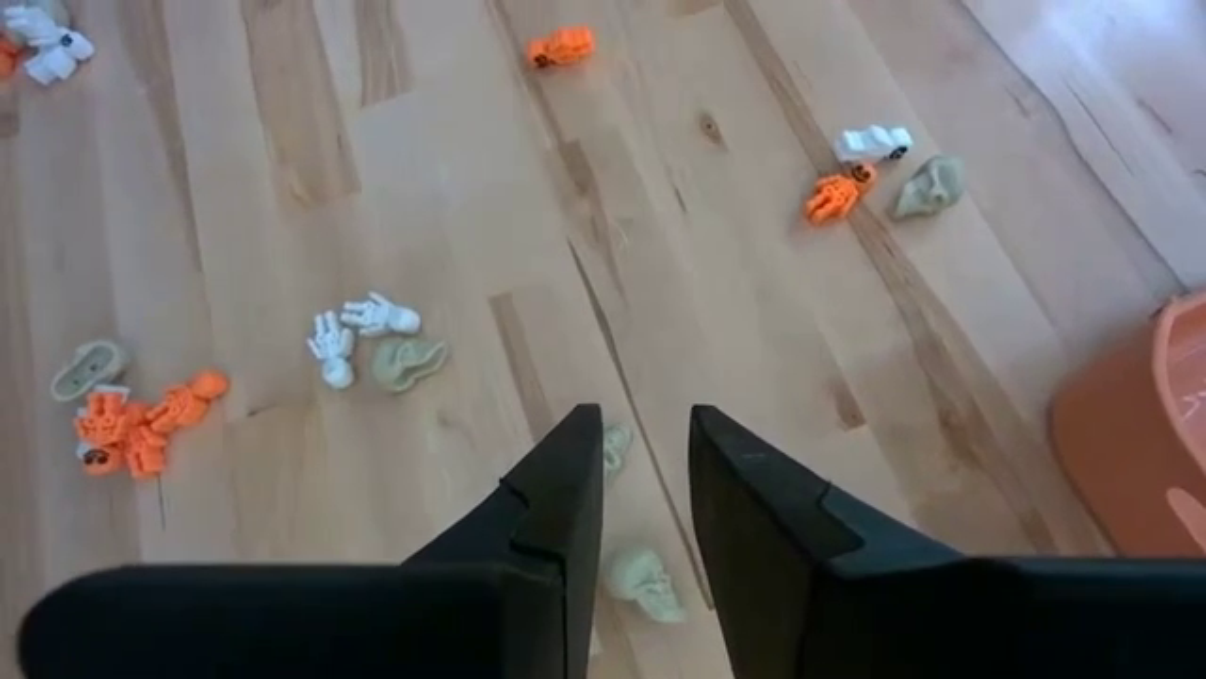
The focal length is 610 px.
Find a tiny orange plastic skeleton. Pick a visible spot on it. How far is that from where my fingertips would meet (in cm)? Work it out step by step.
Where the fingertips would meet: pixel (656, 439), depth ~ 10.9 cm
Tiny orange plastic skeleton: pixel (839, 189), depth ~ 26.6 cm
Forward = object depth - fingertip depth = 26.6 - 10.9 = 15.7 cm
Right of the fingertips ~ 9.5 cm
Down from the fingertips ~ -8.2 cm
Distance = sqrt(forward**2 + right**2 + down**2) = sqrt(15.7**2 + 9.5**2 + (-8.2)**2) = 20.1 cm
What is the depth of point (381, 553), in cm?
25.2
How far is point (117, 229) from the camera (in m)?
0.313
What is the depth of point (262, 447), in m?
0.270
